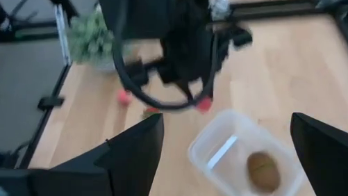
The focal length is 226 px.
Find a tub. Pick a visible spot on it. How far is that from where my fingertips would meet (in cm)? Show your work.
Where the fingertips would meet: pixel (227, 122), depth ≈ 10.9 cm
Tub: pixel (249, 159), depth ≈ 38.2 cm
Forward = object depth - fingertip depth = 38.2 - 10.9 = 27.3 cm
Right of the fingertips ≈ 6.5 cm
Down from the fingertips ≈ 11.0 cm
Distance = √(forward² + right² + down²) = √(27.3² + 6.5² + 11.0²) = 30.1 cm
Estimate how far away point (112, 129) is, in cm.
47.7
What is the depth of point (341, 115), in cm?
45.0
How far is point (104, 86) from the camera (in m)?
0.55
